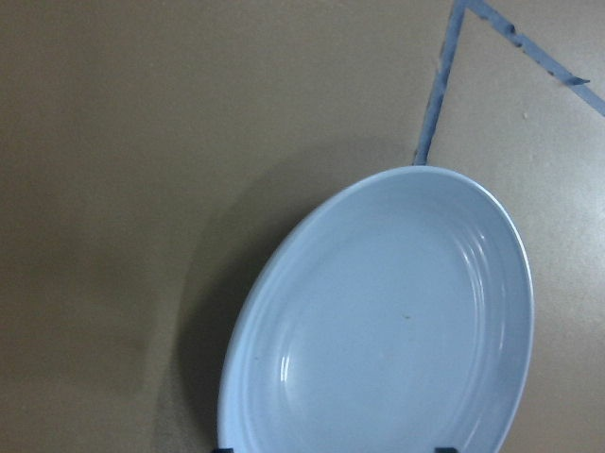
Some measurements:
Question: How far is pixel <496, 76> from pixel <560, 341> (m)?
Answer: around 0.207 m

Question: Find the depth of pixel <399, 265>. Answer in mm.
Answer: around 232 mm

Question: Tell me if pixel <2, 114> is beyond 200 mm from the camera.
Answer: no

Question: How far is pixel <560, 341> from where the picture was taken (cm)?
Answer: around 33.5 cm

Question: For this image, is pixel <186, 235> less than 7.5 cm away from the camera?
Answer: no

